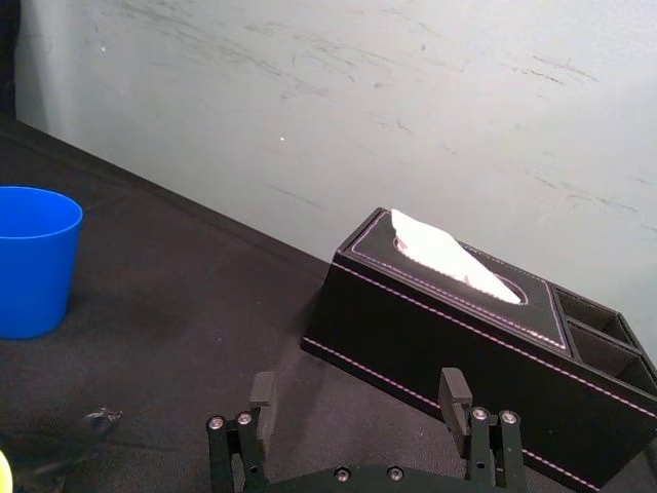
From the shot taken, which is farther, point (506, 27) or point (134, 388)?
point (506, 27)

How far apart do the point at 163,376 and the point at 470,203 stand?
51.8 centimetres

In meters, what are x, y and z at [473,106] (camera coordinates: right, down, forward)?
(0.206, -0.214, 0.586)

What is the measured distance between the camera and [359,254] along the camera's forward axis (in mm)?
292

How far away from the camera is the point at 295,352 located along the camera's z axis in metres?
0.324

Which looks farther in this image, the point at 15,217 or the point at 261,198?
the point at 261,198

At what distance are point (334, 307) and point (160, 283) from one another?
0.504ft

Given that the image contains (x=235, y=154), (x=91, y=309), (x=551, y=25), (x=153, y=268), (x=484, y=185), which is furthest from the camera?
(x=235, y=154)

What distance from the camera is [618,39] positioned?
50.7 centimetres

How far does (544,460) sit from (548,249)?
1.334 feet

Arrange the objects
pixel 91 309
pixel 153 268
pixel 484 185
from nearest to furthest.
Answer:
1. pixel 91 309
2. pixel 153 268
3. pixel 484 185

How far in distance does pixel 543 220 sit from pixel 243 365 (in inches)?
20.11

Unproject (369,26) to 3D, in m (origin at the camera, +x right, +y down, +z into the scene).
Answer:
(0.054, -0.336, 0.596)

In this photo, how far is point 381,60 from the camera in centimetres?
60.6

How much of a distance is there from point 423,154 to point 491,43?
0.174 meters

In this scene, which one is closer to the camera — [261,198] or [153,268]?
[153,268]

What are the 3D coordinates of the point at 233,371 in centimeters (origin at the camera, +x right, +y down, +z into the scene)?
(-7.1, 8.5, 28.9)

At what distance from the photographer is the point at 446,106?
1.961ft

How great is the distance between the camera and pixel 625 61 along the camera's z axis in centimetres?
51.2

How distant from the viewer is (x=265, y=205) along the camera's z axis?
757 millimetres

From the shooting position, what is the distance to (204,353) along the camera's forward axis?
0.965 ft

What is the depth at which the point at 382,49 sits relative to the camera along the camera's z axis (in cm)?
60.1

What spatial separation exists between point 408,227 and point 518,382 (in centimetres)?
13.6
